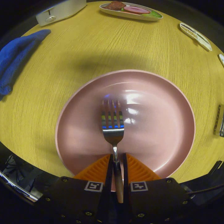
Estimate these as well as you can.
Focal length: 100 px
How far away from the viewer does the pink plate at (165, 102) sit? 14.1 cm
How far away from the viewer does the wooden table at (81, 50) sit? 14.4 cm
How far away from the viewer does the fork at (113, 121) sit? 12.0 cm
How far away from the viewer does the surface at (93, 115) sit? 13.9 cm
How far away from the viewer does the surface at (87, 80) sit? 14.6 cm
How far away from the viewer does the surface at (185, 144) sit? 13.1 cm
